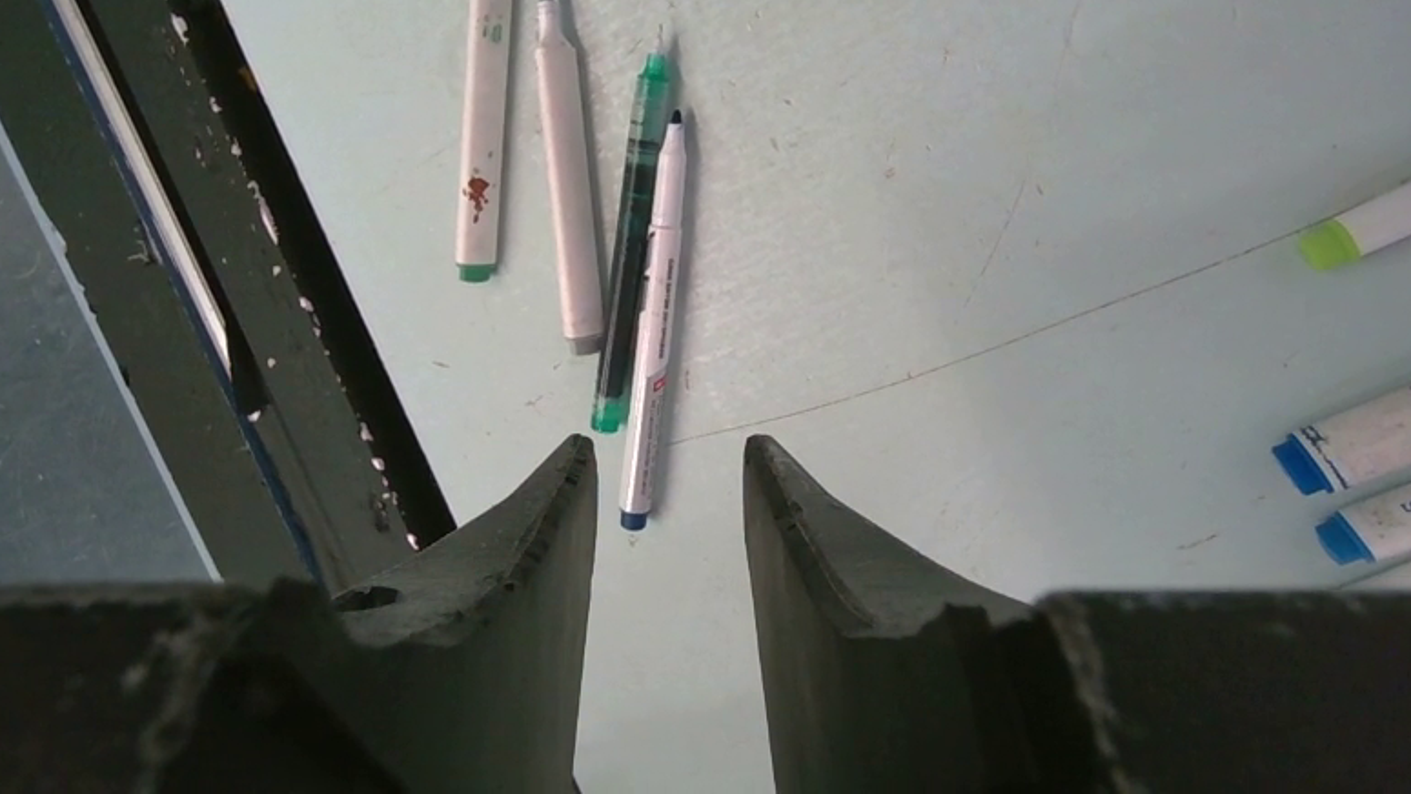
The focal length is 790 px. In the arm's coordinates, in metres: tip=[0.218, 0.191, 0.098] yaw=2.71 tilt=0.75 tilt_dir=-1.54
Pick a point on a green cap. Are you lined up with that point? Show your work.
Green cap: at (1326, 246)
Where the gripper would land if lowered straight down: (790, 353)
Error right in the picture ≈ 0.121 m
Error up in the picture ≈ 0.035 m
Picture right, in the arm's axes = (cos(yaw), sin(yaw)) = (cos(2.71), sin(2.71)) = (-0.908, 0.418)
Picture up, in the arm's axes = (-sin(yaw), cos(yaw)) = (-0.418, -0.908)
Move = error right × picture right + error up × picture up = 0.121 × (-0.908, 0.418) + 0.035 × (-0.418, -0.908) = (-0.124, 0.019) m
Target = tip + move = (0.218, 0.191) + (-0.124, 0.019) = (0.094, 0.210) m
Distance to move = √((-0.124)² + 0.019²) = 0.125 m
Lined up (within 0.02 m)? 0.125 ≥ 0.02, so no
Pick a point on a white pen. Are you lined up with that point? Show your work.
White pen: at (661, 279)
Where the gripper would land if lowered straight down: (790, 353)
Error right in the picture ≈ -0.037 m
Error up in the picture ≈ 0.021 m
Picture right, in the arm's axes = (cos(yaw), sin(yaw)) = (cos(2.71), sin(2.71)) = (-0.908, 0.418)
Picture up, in the arm's axes = (-sin(yaw), cos(yaw)) = (-0.418, -0.908)
Move = error right × picture right + error up × picture up = -0.037 × (-0.908, 0.418) + 0.021 × (-0.418, -0.908) = (0.025, -0.035) m
Target = tip + move = (0.218, 0.191) + (0.025, -0.035) = (0.243, 0.156) m
Distance to move = √(0.025² + (-0.035)²) = 0.043 m
Lined up (within 0.02 m)? 0.043 ≥ 0.02, so no
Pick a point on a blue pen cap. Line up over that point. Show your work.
Blue pen cap: at (1293, 458)
Where the gripper would land if lowered straight down: (790, 353)
Error right in the picture ≈ 0.122 m
Error up in the picture ≈ -0.014 m
Picture right, in the arm's axes = (cos(yaw), sin(yaw)) = (cos(2.71), sin(2.71)) = (-0.908, 0.418)
Picture up, in the arm's axes = (-sin(yaw), cos(yaw)) = (-0.418, -0.908)
Move = error right × picture right + error up × picture up = 0.122 × (-0.908, 0.418) + (-0.014) × (-0.418, -0.908) = (-0.105, 0.064) m
Target = tip + move = (0.218, 0.191) + (-0.105, 0.064) = (0.113, 0.255) m
Distance to move = √((-0.105)² + 0.064²) = 0.123 m
Lined up already (within 0.02 m)? 0.123 ≥ 0.02, so no
